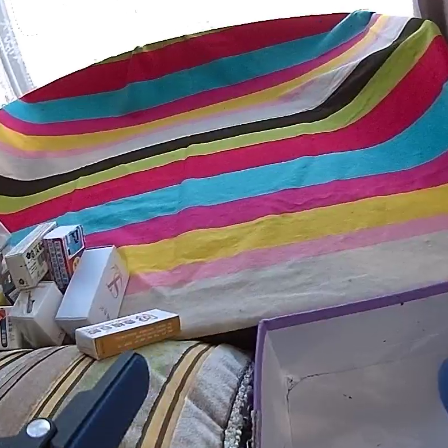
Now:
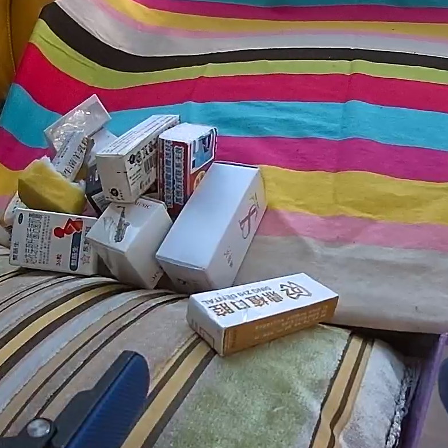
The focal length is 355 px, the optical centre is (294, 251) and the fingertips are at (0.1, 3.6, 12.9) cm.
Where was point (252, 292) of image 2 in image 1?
[115, 322]
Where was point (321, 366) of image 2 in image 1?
[168, 358]
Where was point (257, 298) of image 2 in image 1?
[118, 324]
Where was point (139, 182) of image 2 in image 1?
[36, 272]
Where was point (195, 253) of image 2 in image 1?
[79, 309]
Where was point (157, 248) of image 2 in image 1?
[56, 313]
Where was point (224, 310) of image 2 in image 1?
[94, 331]
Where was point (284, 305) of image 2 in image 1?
[136, 324]
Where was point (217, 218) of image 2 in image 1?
[90, 284]
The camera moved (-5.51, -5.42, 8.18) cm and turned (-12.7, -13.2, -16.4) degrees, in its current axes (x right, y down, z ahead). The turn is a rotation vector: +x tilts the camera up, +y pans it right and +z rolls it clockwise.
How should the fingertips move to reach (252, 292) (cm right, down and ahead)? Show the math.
In image 1: (115, 322)
Lens distortion: large, but it has little effect on this depth
Corrected for the turn = (115, 322) rotated by (12.7, 13.2, 16.4) degrees = (208, 203)
Shift in y = 203 - 292 = -89 px
Pixels from centre = 203 - 251 = -48 px
Depth = (focal length * move down - pixels from centre * move ahead) / shift = (355 * (-5.42) - (-48) * 8.18) / (-89) = (-1924.1 - (-392.64)) / (-89) = -1531.46 / (-89) = 17.2 cm
Right of the camera = (x - centre x) * depth / focal length = (252 - 294) * 17.2 / 355 = -2.0 cm
Down from the camera = (y - centre y) * depth / focal length = (292 - 251) * 17.2 / 355 = 2.0 cm
Offset = (right, down, depth) - fingertips = (-2.0, 2.0, 17.2) - (0.1, 3.6, 12.9) = (-2.1, -1.6, 4.3) cm
If I closed now, would that point be between the fingertips? no
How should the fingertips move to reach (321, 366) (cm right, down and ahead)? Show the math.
In image 1: (168, 358)
Lens distortion: large, but it has little effect on this depth
Corrected for the turn = (168, 358) rotated by (12.7, 13.2, 16.4) degrees = (244, 248)
Shift in y = 248 - 366 = -118 px
Pixels from centre = 248 - 251 = -3 px
Depth = (focal length * move down - pixels from centre * move ahead) / shift = (355 * (-5.42) - (-3) * 8.18) / (-118) = (-1924.1 - (-24.54)) / (-118) = -1899.56 / (-118) = 16.1 cm
Right of the camera: about 1.2 cm
Down from the camera: about 5.4 cm
Offset = (right, down, depth) - fingertips = (1.2, 5.4, 16.1) - (0.1, 3.6, 12.9) = (1.1, 1.8, 3.2) cm
If I closed now, would that point be between the fingertips? no
